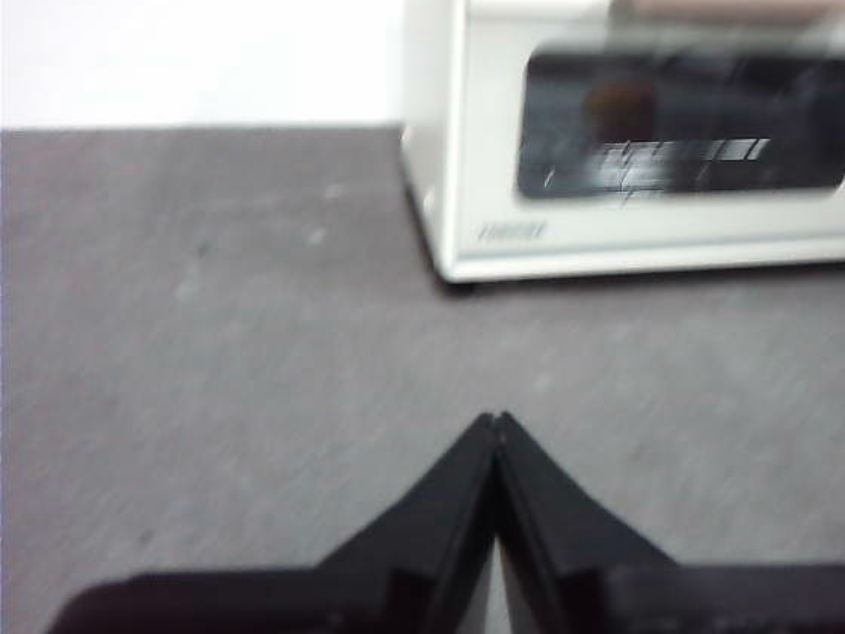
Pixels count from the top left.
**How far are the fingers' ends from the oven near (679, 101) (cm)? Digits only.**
32

